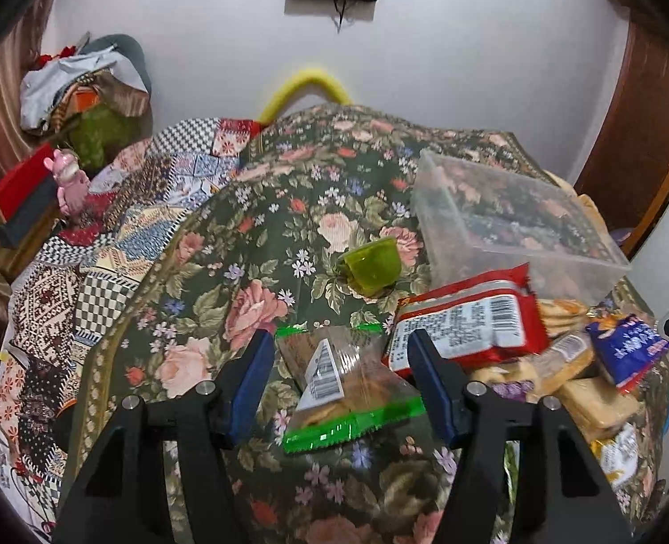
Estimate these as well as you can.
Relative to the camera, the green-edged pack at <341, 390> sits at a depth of 13.0 cm.
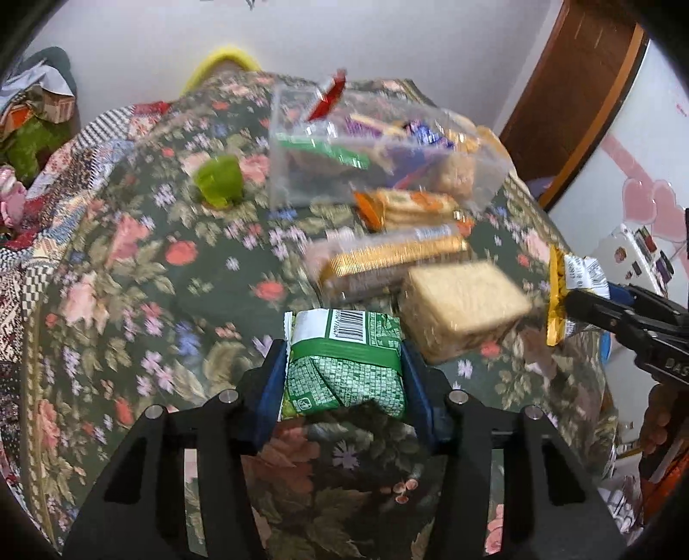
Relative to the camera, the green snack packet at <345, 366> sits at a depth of 9.7 cm.
